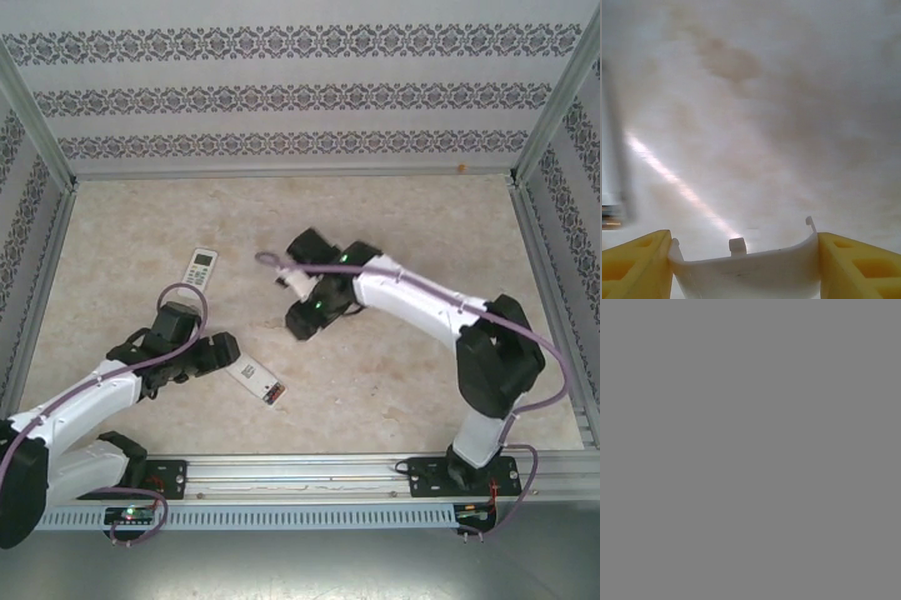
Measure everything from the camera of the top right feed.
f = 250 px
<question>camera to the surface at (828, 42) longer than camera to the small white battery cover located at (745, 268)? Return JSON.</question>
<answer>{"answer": true}</answer>
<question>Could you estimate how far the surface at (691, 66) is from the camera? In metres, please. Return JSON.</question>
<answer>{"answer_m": 0.175}</answer>
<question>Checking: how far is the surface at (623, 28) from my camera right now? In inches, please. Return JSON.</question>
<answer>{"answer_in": 6.8}</answer>
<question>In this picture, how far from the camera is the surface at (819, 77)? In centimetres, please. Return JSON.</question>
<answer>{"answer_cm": 16.9}</answer>
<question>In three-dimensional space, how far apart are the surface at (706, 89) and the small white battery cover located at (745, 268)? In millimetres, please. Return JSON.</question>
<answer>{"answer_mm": 130}</answer>
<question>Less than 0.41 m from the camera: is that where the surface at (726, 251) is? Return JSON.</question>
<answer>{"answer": true}</answer>
